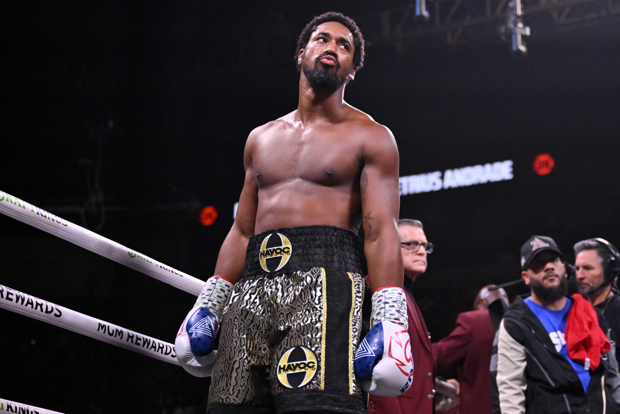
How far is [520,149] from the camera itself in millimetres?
8055

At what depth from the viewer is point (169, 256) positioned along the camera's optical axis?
7.26 metres

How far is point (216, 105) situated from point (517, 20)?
3.53 meters

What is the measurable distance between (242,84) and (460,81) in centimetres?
279

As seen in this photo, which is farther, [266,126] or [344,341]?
[266,126]

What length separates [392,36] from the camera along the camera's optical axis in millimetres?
6945

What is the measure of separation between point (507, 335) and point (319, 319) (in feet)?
6.08

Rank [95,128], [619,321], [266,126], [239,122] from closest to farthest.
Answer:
1. [266,126]
2. [619,321]
3. [95,128]
4. [239,122]

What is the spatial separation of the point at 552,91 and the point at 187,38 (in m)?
4.57

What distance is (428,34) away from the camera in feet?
22.7

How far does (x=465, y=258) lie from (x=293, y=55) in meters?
3.96

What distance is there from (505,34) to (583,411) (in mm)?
4736

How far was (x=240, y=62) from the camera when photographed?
277 inches

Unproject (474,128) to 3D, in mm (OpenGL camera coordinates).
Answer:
(2189, 1043, -8156)

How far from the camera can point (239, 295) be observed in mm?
1551

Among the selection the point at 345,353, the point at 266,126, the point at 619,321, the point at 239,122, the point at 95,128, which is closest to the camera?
the point at 345,353

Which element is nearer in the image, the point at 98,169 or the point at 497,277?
the point at 98,169

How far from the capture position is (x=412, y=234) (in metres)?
3.10

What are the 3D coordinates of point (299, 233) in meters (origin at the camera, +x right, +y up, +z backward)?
(-0.03, -0.07, -1.54)

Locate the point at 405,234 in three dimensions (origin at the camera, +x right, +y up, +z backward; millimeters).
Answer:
(485, -137, -3115)

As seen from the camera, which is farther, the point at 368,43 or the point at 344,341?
the point at 368,43

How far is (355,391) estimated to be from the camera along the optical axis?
1387 mm

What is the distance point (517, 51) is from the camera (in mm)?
7371
